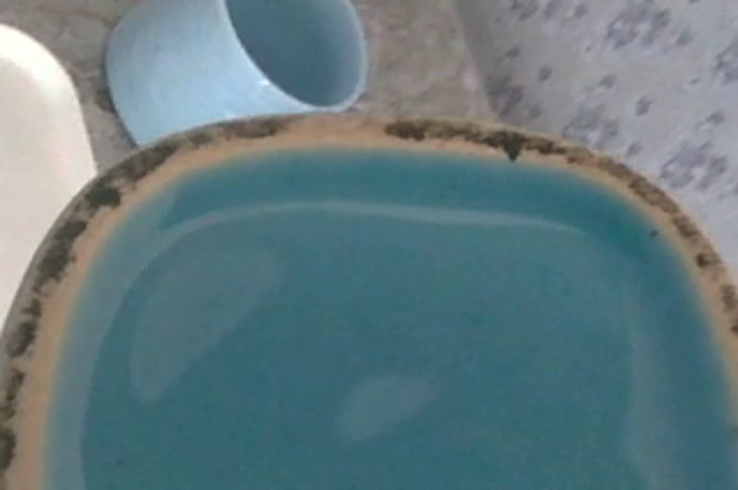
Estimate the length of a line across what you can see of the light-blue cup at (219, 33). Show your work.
Physical size ≈ 12.1 cm
Edge pixels: (106, 54), (355, 10)
Size in pixels = √((355 - 106)² + (54 - 10)²) = 253 px
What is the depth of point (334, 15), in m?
0.444
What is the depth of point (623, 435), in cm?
5.6
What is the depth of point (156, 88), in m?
0.412
